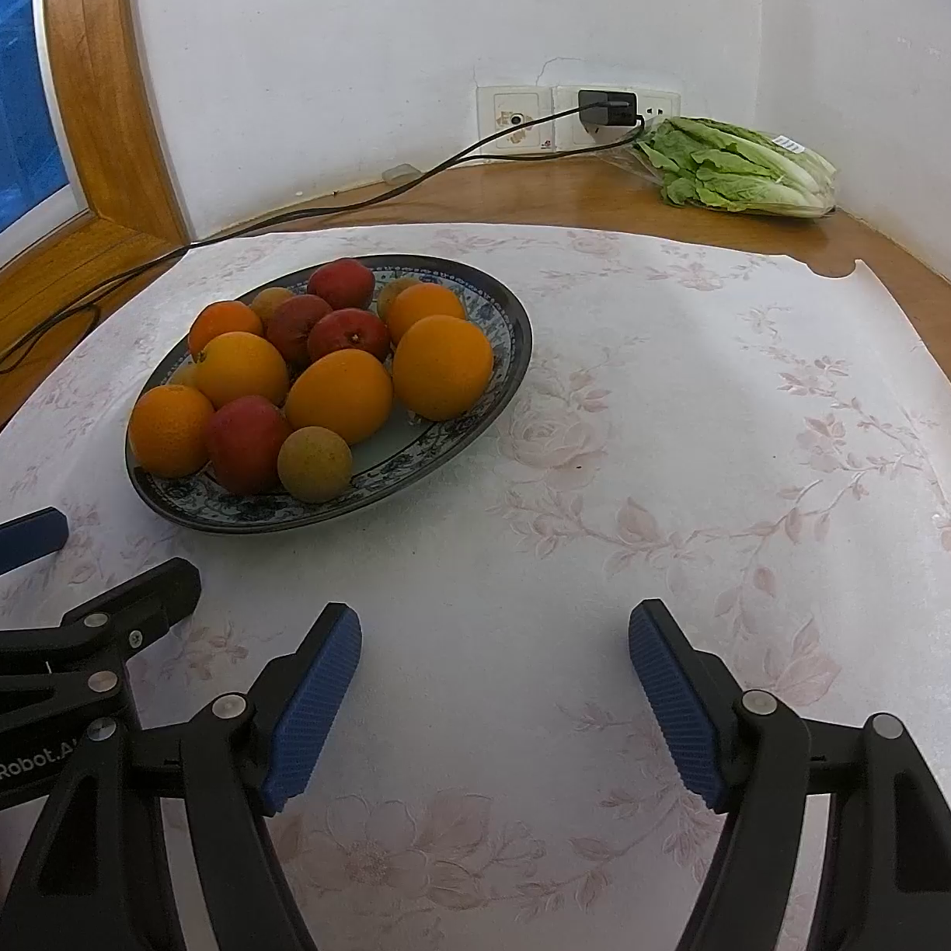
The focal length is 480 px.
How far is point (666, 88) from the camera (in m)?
0.422
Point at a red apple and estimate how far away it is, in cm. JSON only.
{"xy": [346, 283], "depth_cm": 19.6}
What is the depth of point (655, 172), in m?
0.356
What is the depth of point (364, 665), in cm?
11.8
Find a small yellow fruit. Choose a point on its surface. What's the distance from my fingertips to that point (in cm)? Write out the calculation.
Where the fingertips would meet: at (500, 615), depth ≈ 12.9 cm
Small yellow fruit: at (316, 462), depth ≈ 13.2 cm
Ahead = object depth − fingertip depth = 13.2 − 12.9 = 0.3 cm
Right of the fingertips ≈ -5.3 cm
Down from the fingertips ≈ -4.3 cm
Total distance = √(ahead² + right² + down²) = √(0.3² + (-5.3)² + (-4.3)²) = 6.8 cm
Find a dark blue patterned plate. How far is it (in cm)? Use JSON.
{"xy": [411, 444], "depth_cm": 15.9}
